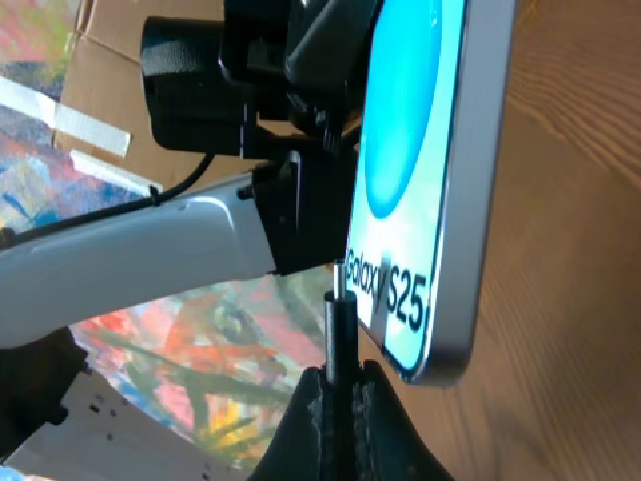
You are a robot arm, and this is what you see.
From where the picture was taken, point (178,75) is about twenty-two centimetres away.
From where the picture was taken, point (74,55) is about seventy centimetres away.
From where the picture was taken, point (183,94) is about twenty-two centimetres away.
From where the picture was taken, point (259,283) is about ninety-six centimetres away.
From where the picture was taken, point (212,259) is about twenty-six centimetres away.
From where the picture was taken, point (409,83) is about eight centimetres away.
